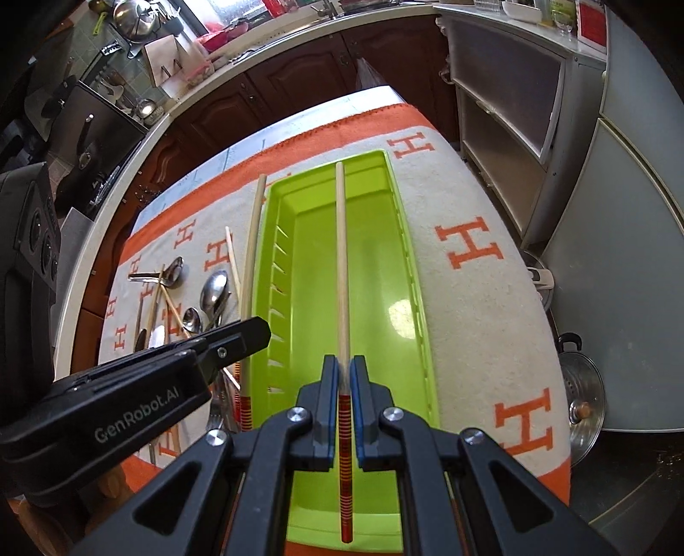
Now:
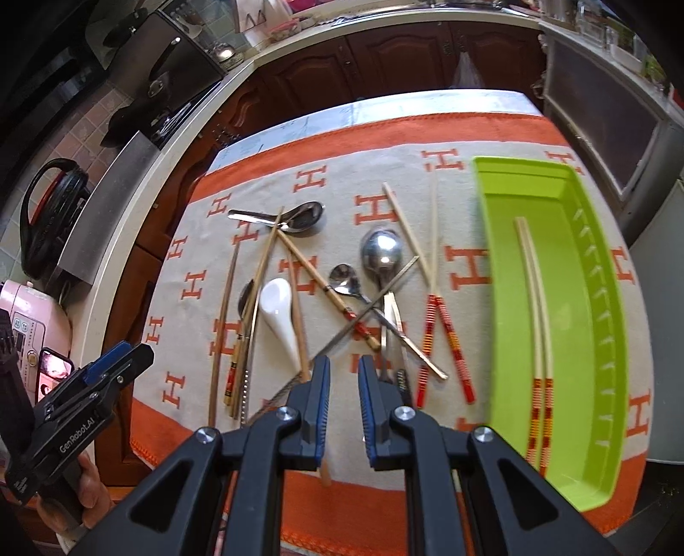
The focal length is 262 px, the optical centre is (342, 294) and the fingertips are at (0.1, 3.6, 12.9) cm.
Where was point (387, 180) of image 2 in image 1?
[230, 223]
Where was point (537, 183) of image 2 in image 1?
[356, 181]
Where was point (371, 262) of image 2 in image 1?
[204, 303]
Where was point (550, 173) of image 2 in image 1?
[365, 165]
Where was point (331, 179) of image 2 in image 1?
[196, 232]
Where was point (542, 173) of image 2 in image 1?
[358, 168]
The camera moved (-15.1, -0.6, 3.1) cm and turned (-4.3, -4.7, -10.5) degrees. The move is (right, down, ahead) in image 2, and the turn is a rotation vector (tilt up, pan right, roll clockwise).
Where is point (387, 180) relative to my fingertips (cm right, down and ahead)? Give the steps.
Same point in image 1: (230, 223)
Lens distortion: too large to triangulate
Depth by eye ≈ 28.2 cm
Right of the camera ≈ 5.2 cm
Down from the camera ≈ -13.4 cm
Offset = (right, down, depth) − fingertips = (5.2, -13.4, 28.2) − (0.1, 3.6, 12.9) = (5.1, -17.0, 15.3) cm
Between the fingers? no
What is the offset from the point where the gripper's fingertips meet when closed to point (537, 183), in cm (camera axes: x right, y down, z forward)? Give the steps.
Same point in image 1: (356, 181)
Lens distortion: too large to triangulate
Depth by eye ≈ 19.5 cm
Right of the camera ≈ 19.9 cm
Down from the camera ≈ -11.4 cm
Offset = (right, down, depth) − fingertips = (19.9, -11.4, 19.5) − (0.1, 3.6, 12.9) = (19.8, -15.0, 6.6) cm
Between the fingers? no
